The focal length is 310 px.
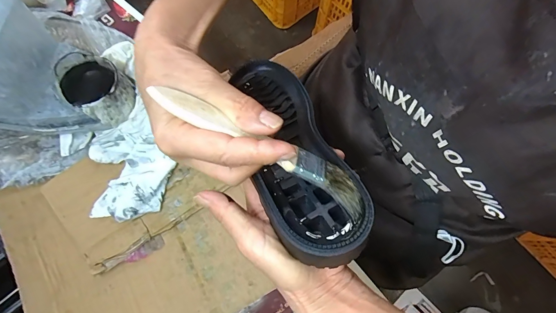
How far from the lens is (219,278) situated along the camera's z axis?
34.2cm

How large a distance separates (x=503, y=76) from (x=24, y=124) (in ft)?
1.463

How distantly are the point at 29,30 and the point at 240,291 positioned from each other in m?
0.349

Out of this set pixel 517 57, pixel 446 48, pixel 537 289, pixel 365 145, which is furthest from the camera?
pixel 537 289

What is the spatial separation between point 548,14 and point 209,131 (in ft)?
0.567

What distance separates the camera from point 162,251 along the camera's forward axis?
1.145 feet

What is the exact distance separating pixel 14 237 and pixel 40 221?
0.116ft

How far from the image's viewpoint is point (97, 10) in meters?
0.423

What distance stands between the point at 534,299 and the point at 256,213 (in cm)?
139.4

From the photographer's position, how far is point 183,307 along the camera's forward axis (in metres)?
0.334

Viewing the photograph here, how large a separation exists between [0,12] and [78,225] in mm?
222

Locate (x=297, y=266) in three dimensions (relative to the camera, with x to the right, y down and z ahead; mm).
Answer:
(13, 75, 210)

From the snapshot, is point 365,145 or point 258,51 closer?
point 365,145

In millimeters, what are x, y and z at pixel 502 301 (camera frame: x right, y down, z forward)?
(826, 535, 1138)

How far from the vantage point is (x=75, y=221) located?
35.1 centimetres

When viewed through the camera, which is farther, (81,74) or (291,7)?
(291,7)

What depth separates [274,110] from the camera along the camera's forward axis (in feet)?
0.967

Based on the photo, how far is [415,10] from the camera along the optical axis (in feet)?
0.608

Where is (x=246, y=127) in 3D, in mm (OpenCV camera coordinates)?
(-20, -18, 195)

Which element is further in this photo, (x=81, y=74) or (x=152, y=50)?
(x=81, y=74)

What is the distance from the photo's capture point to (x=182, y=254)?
350 mm

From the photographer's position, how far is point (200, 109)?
19.3 centimetres

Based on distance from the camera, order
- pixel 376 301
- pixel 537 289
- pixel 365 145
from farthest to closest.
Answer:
pixel 537 289, pixel 365 145, pixel 376 301
